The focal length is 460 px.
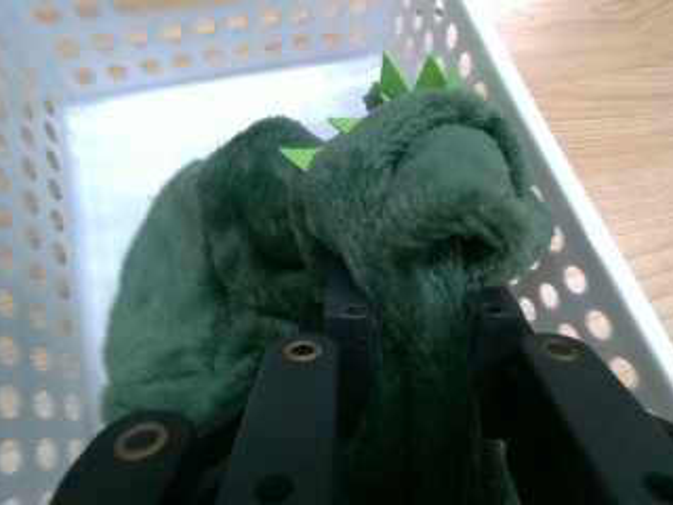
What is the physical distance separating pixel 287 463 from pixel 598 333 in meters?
0.11

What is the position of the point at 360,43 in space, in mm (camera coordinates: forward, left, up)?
(226, -12, 104)

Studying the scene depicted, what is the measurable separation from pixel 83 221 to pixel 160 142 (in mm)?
48

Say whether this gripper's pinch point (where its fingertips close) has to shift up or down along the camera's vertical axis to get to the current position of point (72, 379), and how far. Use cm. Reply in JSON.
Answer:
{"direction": "down", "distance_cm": 3.6}

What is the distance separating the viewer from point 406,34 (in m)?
0.20

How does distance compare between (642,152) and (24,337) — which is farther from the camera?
(642,152)

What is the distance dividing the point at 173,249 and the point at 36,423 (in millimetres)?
62

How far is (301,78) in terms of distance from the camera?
0.749 feet

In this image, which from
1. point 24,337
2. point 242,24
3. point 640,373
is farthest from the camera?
point 242,24

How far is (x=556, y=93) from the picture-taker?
0.779ft

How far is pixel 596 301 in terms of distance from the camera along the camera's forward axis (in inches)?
4.86

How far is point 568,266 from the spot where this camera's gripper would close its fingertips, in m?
0.06

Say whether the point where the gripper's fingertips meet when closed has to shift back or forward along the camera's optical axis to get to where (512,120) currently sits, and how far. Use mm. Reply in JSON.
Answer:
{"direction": "forward", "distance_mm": 27}

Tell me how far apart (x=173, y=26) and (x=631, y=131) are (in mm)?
228

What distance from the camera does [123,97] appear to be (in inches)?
8.55

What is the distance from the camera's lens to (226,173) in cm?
13.5

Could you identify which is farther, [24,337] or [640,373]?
[24,337]

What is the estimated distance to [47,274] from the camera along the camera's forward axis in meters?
0.16

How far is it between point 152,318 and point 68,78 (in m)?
0.13

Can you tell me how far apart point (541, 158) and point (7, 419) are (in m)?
0.16

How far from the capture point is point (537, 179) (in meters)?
0.13

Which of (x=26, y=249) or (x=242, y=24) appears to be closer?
(x=26, y=249)

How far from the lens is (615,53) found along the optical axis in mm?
252

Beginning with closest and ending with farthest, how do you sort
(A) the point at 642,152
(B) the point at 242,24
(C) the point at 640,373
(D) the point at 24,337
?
(C) the point at 640,373
(D) the point at 24,337
(B) the point at 242,24
(A) the point at 642,152

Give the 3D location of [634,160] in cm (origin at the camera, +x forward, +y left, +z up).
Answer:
(22.3, -15.1, 4.6)

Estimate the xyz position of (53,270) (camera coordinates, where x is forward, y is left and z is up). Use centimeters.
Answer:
(16.6, 10.0, -0.6)

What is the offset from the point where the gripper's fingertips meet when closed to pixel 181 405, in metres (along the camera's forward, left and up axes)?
(0.002, 0.053, -0.030)
